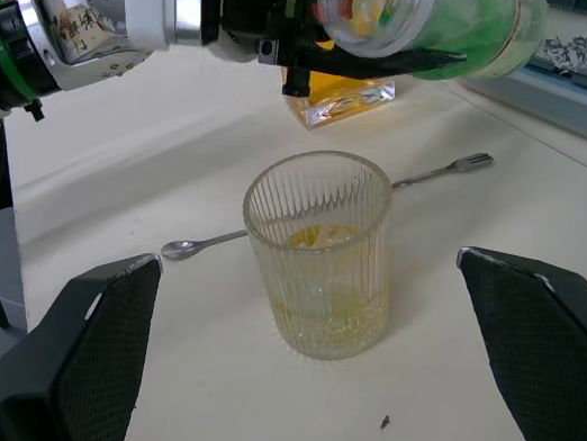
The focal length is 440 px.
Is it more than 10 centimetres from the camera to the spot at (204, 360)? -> Yes.
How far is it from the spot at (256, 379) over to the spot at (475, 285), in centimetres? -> 16.4
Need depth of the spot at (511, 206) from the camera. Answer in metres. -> 0.304
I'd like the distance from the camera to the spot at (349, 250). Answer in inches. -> 7.2
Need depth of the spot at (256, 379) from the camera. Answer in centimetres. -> 23.6
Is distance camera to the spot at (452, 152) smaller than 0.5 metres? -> Yes.
